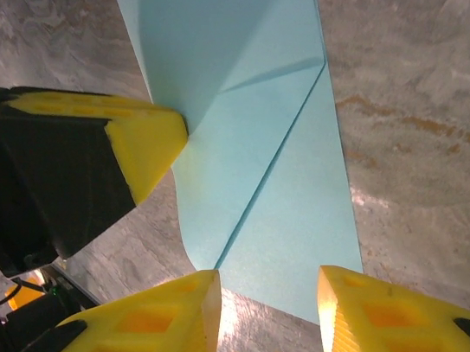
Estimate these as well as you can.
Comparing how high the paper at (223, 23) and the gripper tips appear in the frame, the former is higher.
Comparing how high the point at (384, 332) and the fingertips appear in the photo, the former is lower.
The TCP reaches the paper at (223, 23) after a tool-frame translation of 2 cm to the left, 6 cm up and 6 cm forward.
